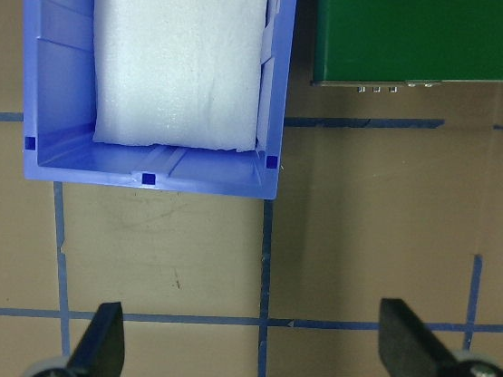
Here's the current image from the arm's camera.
would 10 inches of forward travel leave the gripper short of the blue bin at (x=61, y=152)
No.
left shift needed to align gripper with the blue bin?
Yes.
